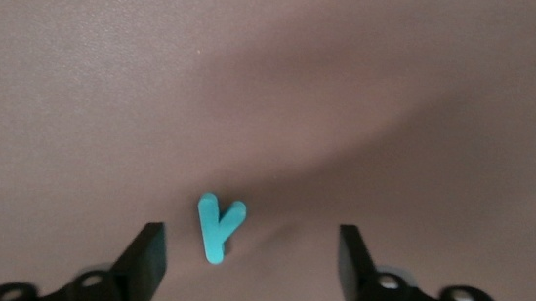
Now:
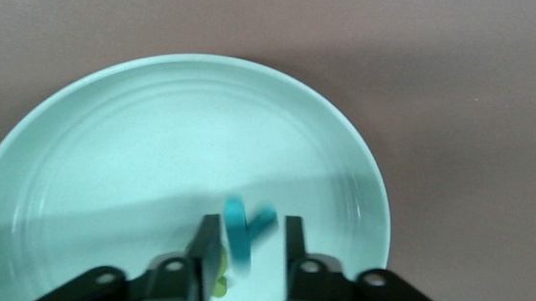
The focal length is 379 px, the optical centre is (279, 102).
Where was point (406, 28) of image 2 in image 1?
out of view
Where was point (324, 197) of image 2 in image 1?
out of view
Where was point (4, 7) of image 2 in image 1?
out of view
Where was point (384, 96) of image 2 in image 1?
out of view
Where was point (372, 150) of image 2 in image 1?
out of view
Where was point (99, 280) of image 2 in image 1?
on the gripper
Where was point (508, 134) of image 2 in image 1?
out of view
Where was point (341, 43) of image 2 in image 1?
out of view
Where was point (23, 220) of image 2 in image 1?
out of view
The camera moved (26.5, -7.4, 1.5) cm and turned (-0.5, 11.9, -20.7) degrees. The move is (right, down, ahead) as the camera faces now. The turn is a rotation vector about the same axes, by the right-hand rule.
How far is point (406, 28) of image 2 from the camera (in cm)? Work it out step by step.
Match in image 1: out of view, so can't triangulate
Depth by eye ≈ 20.3 cm
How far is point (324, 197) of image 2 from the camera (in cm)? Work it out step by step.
Match in image 1: out of view, so can't triangulate
Depth by eye ≈ 20.6 cm
